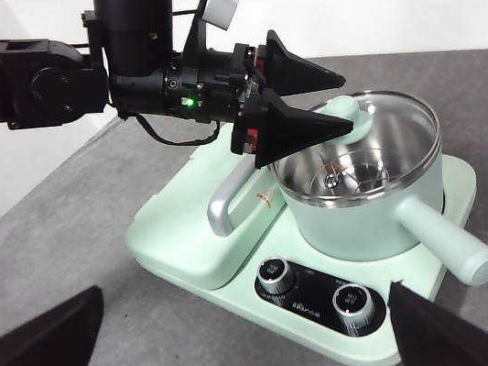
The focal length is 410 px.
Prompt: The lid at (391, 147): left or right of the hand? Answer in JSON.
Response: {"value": "right"}

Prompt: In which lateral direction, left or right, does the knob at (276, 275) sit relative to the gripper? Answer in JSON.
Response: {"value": "right"}

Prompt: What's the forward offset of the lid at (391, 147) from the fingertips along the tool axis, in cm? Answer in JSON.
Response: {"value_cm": 29.0}

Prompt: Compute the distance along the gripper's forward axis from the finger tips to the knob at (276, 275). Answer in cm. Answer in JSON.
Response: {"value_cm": 24.6}

